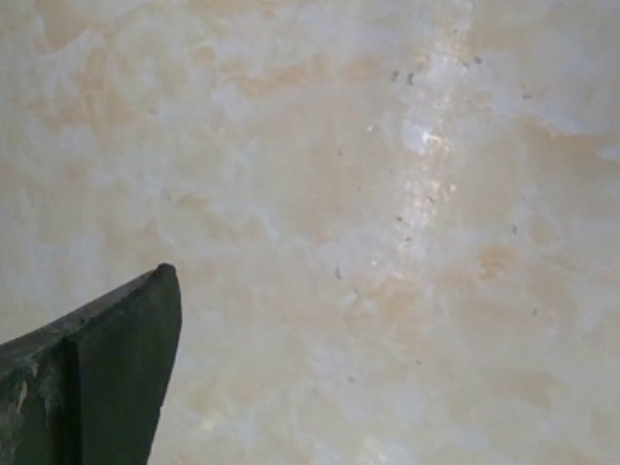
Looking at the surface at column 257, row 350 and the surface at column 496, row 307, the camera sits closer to the surface at column 496, row 307.
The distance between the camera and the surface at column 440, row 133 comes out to 0.268 metres.
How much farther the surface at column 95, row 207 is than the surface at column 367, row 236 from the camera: 0.108 metres.
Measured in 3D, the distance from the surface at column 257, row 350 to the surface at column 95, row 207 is 0.122 metres.
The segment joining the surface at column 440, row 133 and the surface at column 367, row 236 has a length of 0.055 metres.
